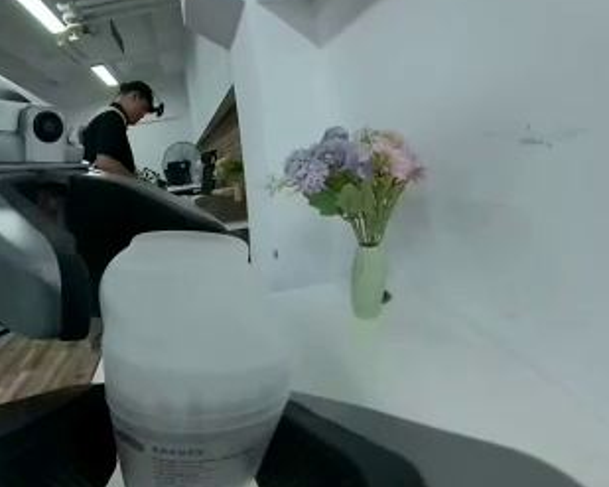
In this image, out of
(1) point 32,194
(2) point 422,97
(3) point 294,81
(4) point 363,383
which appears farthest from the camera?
(3) point 294,81

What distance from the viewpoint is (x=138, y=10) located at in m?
2.288

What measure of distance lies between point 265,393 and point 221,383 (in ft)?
0.042

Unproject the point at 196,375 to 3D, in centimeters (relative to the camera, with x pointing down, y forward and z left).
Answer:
(2.7, 5.5, 2.0)

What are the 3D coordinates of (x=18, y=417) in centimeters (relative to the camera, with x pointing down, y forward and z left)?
(4.2, 4.1, 6.1)

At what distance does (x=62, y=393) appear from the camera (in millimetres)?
60

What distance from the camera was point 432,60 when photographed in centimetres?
47.7

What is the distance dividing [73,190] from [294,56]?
0.819m

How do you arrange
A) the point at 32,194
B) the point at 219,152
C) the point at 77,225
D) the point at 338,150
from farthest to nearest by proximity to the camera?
the point at 219,152 → the point at 338,150 → the point at 77,225 → the point at 32,194

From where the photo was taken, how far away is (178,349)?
5.6 centimetres

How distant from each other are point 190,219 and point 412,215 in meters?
0.551

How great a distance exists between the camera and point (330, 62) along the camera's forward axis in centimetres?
76.7

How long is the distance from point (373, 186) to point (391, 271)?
1.027ft

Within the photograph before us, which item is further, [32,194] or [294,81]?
[294,81]

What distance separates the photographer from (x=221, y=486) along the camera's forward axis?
0.072 meters

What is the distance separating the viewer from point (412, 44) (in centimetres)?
50.2

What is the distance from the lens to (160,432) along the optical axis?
5.7cm

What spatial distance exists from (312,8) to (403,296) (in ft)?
2.529

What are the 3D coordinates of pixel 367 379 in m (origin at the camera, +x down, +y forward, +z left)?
(0.173, 0.392, -0.089)

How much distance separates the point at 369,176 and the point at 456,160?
17.9 centimetres

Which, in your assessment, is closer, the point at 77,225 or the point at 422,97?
the point at 77,225

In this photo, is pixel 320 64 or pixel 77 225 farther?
pixel 320 64

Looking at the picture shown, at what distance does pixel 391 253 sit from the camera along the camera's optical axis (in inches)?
27.01
